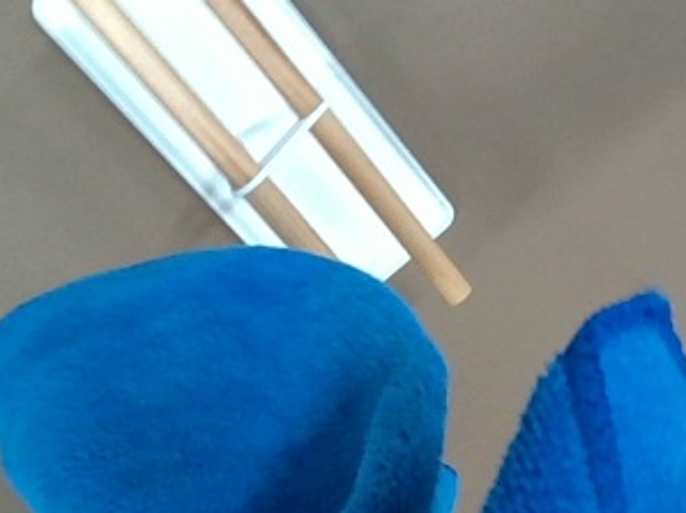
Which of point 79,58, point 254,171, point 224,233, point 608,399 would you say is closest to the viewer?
point 608,399

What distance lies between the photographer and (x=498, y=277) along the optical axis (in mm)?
562

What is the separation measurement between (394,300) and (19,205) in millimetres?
378

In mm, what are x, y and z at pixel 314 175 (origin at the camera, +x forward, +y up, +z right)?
(480, 42, -14)

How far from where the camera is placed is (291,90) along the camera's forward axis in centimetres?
41.0

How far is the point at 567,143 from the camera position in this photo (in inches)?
21.57

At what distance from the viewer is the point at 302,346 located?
0.570 feet

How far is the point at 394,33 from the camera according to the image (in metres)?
0.52

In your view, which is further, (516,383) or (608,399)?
(516,383)

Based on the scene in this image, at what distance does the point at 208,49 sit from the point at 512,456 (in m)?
0.40

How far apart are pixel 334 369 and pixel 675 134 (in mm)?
456

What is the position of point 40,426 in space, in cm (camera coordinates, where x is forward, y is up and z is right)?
(17.7, -3.3, -5.8)

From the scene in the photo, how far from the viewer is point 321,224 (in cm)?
49.5

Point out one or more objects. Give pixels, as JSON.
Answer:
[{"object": "rack", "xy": [249, 88]}, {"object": "towel", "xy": [341, 504]}]

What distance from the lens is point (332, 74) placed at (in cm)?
50.9

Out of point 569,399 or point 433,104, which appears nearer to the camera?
point 569,399

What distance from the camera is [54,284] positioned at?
1.697 feet

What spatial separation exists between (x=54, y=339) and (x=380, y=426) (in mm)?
80
